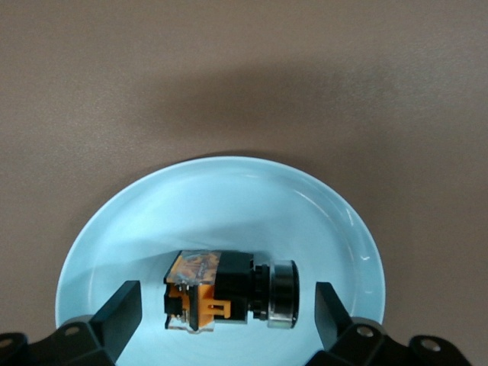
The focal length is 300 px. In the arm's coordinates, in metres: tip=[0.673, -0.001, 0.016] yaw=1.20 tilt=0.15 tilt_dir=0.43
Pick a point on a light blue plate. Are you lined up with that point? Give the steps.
Light blue plate: pixel (263, 207)
Where the gripper would land: (227, 297)
Offset right in the image ≈ 0.022 m
Offset up in the image ≈ 0.048 m
Image right, in the arm's axes = (cos(yaw), sin(yaw)) = (cos(1.20), sin(1.20)) = (0.362, 0.932)
Image up, in the arm's axes = (-sin(yaw), cos(yaw)) = (-0.932, 0.362)
Move = offset right × image right + offset up × image up = 0.022 × (0.362, 0.932) + 0.048 × (-0.932, 0.362) = (-0.037, 0.038) m
New position = tip + move = (0.673, -0.001) + (-0.037, 0.038) = (0.636, 0.037) m
Distance to move = √((-0.037)² + 0.038²) = 0.053 m
Lined up (within 0.02 m)? 0.053 ≥ 0.02, so no
